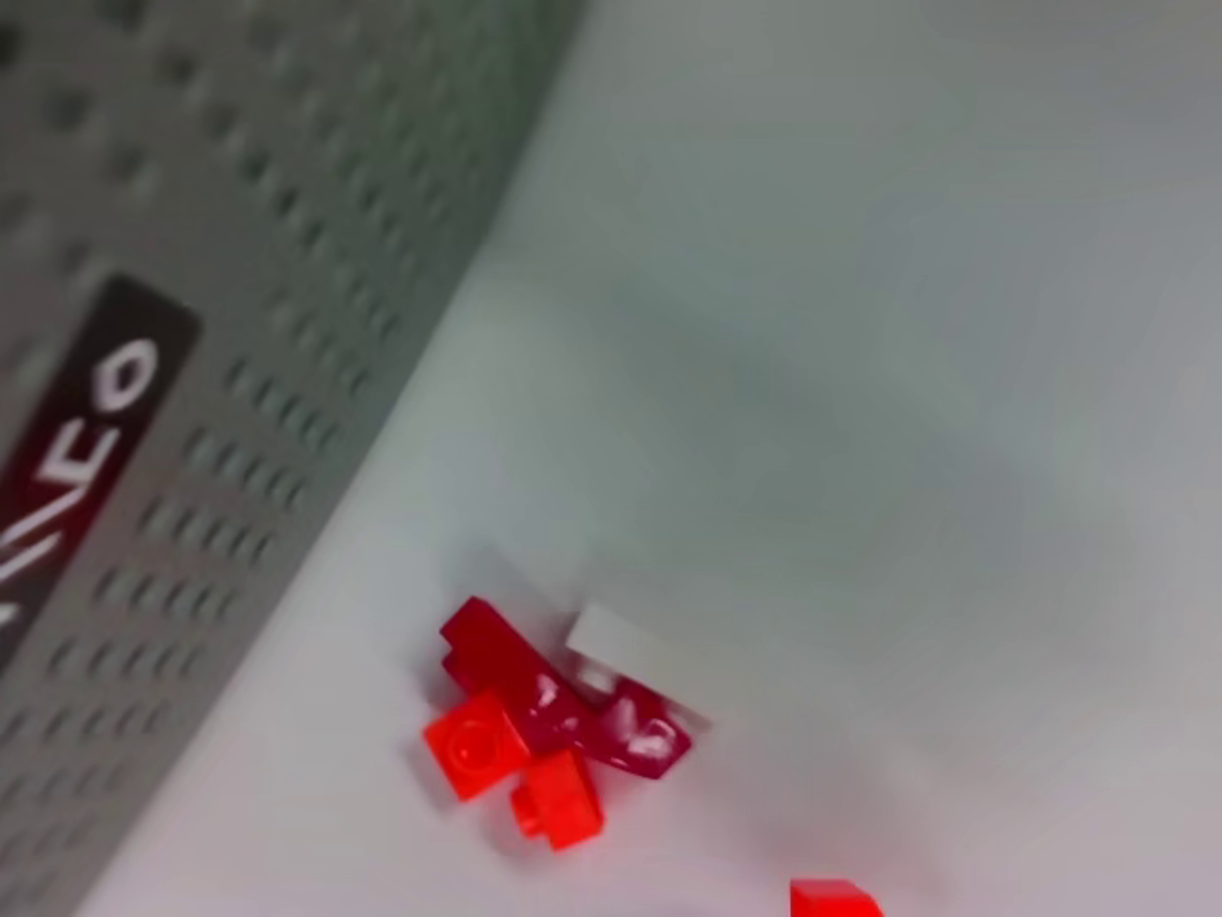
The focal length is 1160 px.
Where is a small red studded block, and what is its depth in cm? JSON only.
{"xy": [478, 746], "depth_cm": 20.9}
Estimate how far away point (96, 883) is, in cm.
20.4
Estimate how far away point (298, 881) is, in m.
0.217
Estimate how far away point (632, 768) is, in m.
0.206
